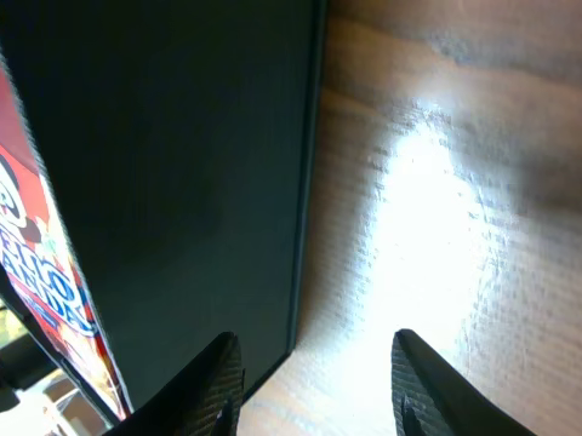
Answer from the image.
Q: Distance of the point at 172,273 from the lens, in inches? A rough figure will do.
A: That's 4 inches.
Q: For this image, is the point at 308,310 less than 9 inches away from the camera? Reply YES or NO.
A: YES
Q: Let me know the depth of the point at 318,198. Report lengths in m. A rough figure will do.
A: 0.14 meters or so.
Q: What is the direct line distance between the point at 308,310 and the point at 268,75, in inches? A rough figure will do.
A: They're about 4 inches apart.
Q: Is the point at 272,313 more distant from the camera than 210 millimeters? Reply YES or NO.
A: NO
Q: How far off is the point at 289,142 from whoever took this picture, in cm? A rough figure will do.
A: Looks like 12 centimeters.
